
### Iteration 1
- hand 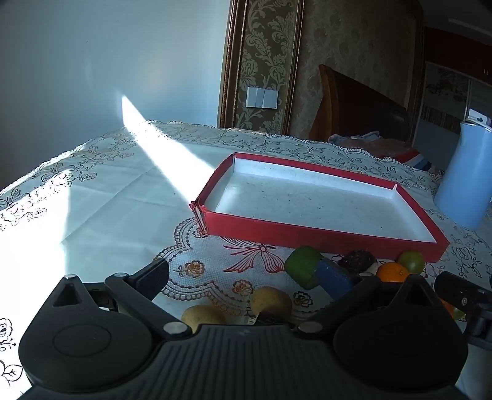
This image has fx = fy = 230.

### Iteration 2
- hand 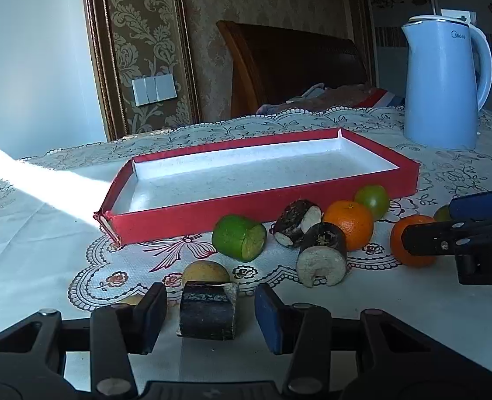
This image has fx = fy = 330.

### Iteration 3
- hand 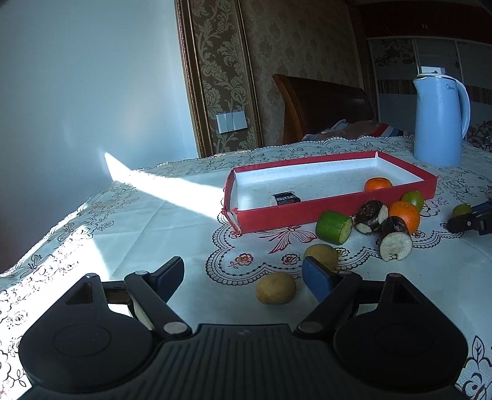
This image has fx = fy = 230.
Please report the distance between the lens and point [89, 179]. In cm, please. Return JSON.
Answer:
{"estimate_cm": 73}
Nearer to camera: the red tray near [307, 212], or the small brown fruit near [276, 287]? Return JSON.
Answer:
{"estimate": "small brown fruit"}
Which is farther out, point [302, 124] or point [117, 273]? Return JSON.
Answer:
{"estimate": "point [302, 124]"}
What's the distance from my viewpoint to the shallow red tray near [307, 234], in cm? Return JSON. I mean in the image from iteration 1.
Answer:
{"estimate_cm": 21}
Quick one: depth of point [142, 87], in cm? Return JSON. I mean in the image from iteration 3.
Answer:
{"estimate_cm": 77}
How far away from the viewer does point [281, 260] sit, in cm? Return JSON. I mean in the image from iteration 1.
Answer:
{"estimate_cm": 22}
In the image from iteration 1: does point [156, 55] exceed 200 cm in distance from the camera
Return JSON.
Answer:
{"estimate": false}
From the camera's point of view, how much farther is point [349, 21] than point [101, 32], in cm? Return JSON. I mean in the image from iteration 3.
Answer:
{"estimate_cm": 135}
